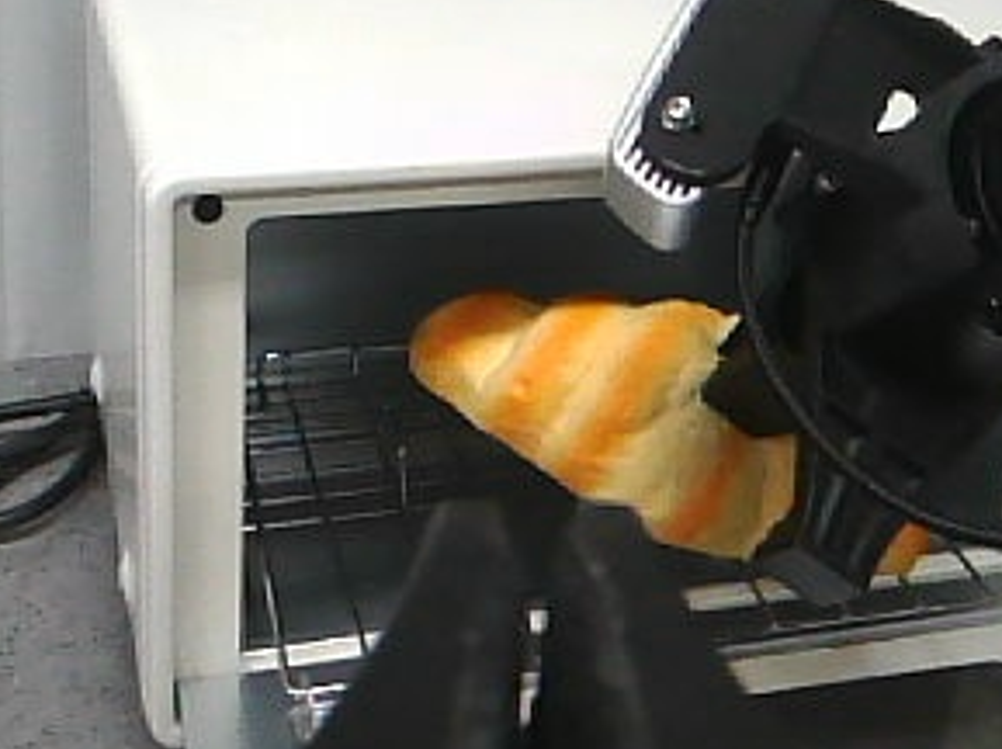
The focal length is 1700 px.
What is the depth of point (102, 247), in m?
0.57
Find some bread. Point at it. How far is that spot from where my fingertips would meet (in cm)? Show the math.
Where the fingertips would meet: at (536, 627), depth ≈ 11.6 cm
Bread: at (584, 383), depth ≈ 50.2 cm
Forward = object depth - fingertip depth = 50.2 - 11.6 = 38.6 cm
Right of the fingertips ≈ 1.3 cm
Down from the fingertips ≈ 3.8 cm
Total distance = sqrt(forward^2 + right^2 + down^2) = sqrt(38.6^2 + 1.3^2 + 3.8^2) = 38.8 cm
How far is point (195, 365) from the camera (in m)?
0.44
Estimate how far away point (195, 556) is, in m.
0.47
